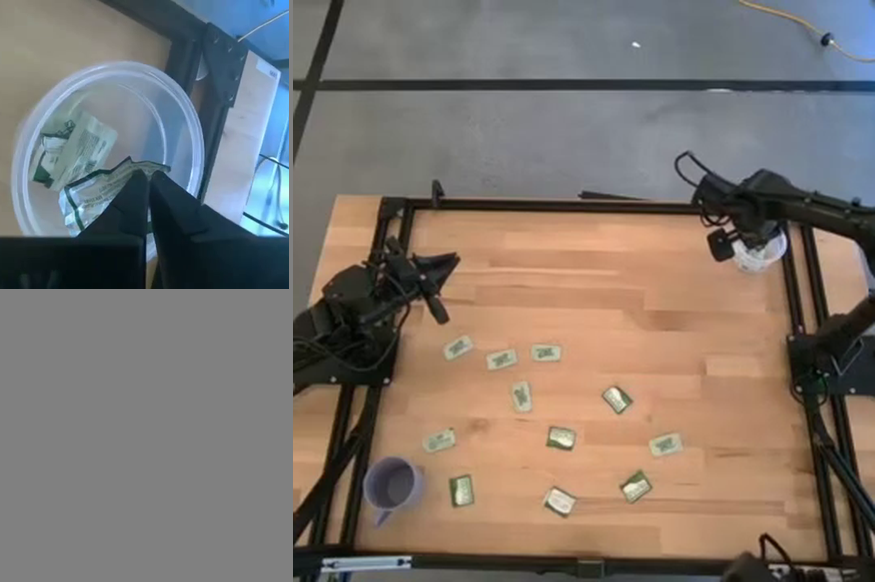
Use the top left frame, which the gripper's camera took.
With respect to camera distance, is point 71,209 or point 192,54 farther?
point 192,54

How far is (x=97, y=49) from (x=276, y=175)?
1962 mm

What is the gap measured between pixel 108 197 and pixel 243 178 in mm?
259

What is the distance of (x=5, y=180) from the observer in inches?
6.74

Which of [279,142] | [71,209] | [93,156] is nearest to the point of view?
[71,209]

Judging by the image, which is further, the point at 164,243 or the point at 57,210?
the point at 57,210

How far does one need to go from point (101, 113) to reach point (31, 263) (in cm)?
17.2

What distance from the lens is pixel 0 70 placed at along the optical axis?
0.16 meters

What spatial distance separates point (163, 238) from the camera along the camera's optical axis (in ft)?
0.26

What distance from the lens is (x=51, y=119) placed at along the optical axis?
17.4 cm

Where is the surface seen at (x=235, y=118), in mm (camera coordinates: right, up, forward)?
(102, 30, 310)

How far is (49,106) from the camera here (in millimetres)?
110

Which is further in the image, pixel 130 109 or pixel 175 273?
pixel 130 109

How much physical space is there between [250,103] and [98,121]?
0.21 meters

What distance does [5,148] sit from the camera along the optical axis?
0.553 feet

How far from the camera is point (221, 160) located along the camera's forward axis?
30.7cm

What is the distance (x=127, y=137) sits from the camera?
0.722 feet

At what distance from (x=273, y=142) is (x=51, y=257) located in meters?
2.02

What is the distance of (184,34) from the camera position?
0.22m

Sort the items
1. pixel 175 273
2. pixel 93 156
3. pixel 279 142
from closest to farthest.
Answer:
pixel 175 273, pixel 93 156, pixel 279 142

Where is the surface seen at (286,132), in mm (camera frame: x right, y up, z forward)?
(990, 82, 1939)

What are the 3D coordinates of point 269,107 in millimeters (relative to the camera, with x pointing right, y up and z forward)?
(158, 48, 350)

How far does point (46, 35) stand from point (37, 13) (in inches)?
0.57
